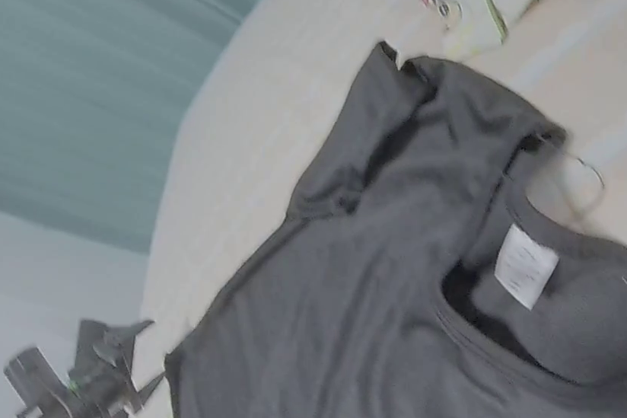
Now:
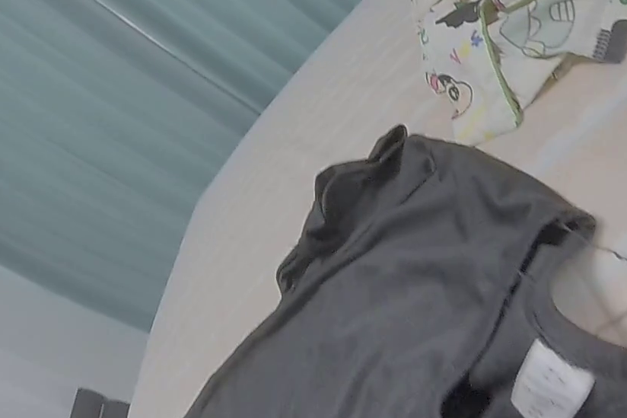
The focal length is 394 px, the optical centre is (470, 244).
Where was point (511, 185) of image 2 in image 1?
[495, 100]
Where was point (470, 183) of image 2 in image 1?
[460, 98]
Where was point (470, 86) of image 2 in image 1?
[459, 4]
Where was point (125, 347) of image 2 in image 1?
[126, 272]
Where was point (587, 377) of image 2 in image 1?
[552, 255]
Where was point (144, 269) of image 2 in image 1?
[133, 193]
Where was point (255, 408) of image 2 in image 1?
[271, 306]
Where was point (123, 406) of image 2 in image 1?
[129, 329]
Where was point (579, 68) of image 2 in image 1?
out of view
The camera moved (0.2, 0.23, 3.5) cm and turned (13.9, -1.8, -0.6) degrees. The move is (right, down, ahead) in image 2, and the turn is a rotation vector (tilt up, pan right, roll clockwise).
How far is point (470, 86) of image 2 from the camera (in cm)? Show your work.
Same point in image 1: (459, 4)
Lens distortion: too large to triangulate
Depth by eye ≈ 25.2 cm
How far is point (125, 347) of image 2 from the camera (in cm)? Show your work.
Same point in image 1: (126, 272)
Lens distortion: too large to triangulate
Depth by eye ≈ 182.2 cm
